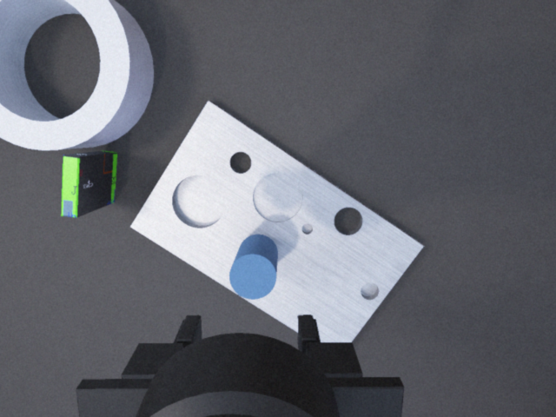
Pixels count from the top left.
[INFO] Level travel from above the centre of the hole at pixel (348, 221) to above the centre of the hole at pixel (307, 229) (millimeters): 31
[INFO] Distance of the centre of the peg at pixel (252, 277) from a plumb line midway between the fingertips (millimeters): 6
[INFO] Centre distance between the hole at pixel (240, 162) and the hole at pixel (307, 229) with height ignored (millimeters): 69
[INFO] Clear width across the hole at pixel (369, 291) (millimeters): 14
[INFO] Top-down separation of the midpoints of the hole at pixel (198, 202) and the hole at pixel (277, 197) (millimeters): 58
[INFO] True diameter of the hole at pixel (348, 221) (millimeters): 21
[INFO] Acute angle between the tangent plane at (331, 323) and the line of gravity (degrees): 90
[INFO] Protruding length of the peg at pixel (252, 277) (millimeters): 53
